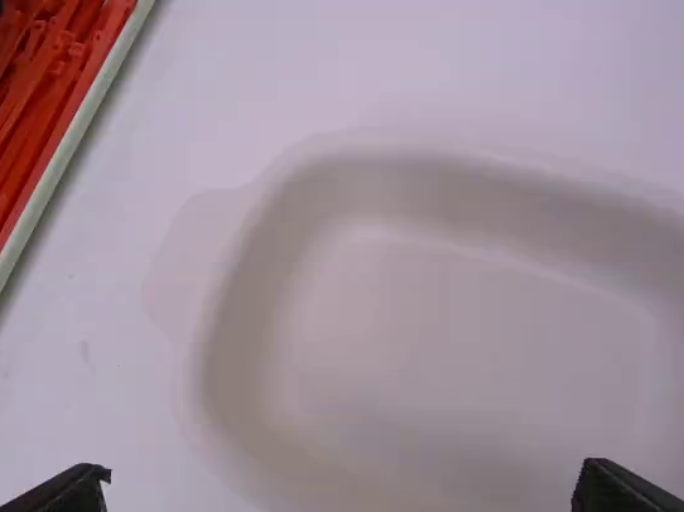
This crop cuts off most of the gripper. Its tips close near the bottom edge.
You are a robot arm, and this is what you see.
gripper tip distance to the shallow white dish at x=218, y=380	9.9 centimeters
